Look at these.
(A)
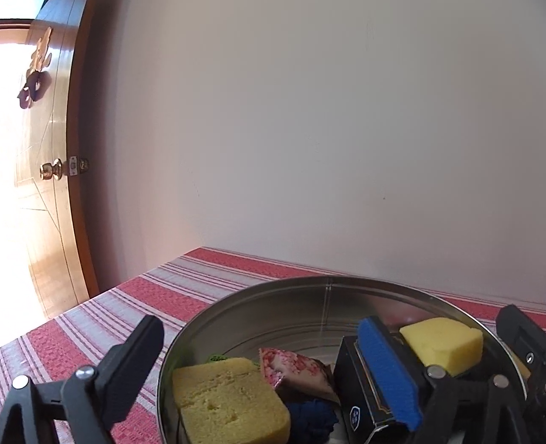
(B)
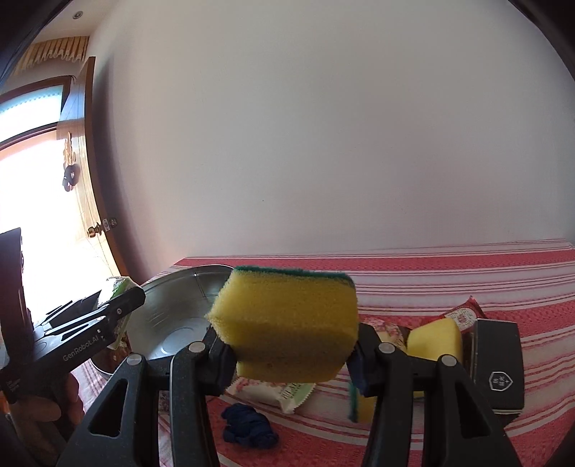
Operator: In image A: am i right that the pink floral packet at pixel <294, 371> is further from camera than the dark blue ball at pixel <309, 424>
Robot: yes
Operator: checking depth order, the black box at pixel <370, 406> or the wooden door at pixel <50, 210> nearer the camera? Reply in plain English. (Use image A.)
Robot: Between the black box at pixel <370, 406> and the wooden door at pixel <50, 210>, the lens is nearest to the black box.
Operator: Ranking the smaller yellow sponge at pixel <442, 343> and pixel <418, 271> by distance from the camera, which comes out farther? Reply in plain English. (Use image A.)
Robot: Seen from the camera, of the smaller yellow sponge at pixel <442, 343> and pixel <418, 271> the further one is pixel <418, 271>.
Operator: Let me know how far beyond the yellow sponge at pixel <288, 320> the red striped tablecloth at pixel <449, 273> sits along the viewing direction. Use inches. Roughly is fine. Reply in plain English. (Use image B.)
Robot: Taking the yellow sponge at pixel <288, 320> as the reference, the red striped tablecloth at pixel <449, 273> is farther away by 9in.
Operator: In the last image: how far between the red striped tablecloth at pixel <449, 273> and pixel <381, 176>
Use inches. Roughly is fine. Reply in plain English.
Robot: Between the red striped tablecloth at pixel <449, 273> and pixel <381, 176>, the distance is 9in.
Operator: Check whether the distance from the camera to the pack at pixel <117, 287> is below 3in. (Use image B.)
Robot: no
